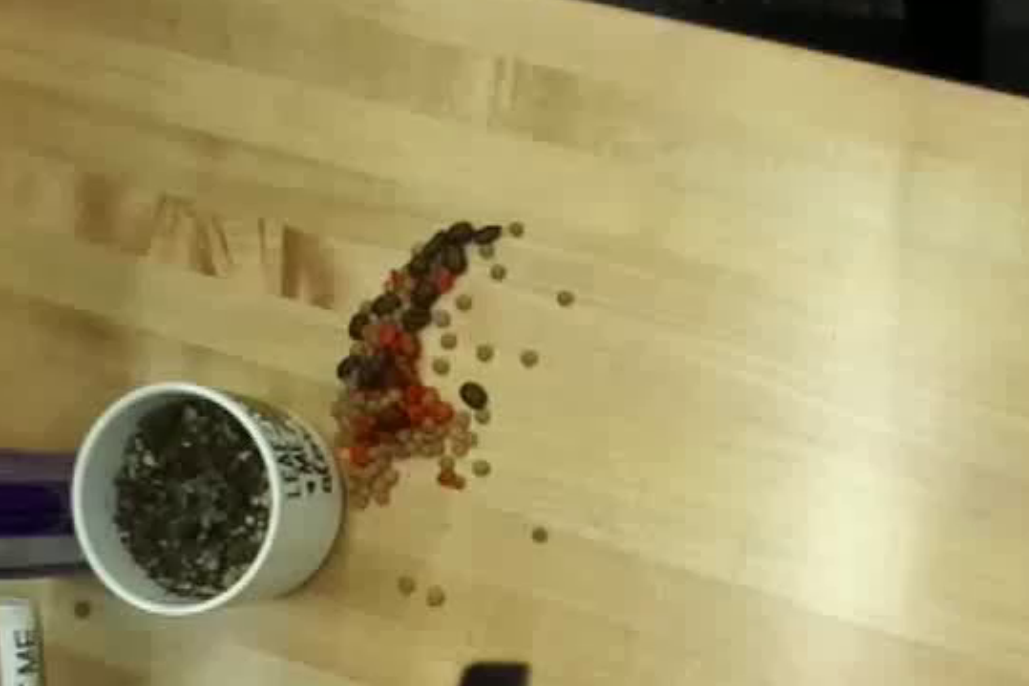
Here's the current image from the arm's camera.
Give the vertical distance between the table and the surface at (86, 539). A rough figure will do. It's 6 cm up.
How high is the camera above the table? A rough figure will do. The camera is at 49 cm.
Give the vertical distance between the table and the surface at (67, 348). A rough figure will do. It's 0 cm up.
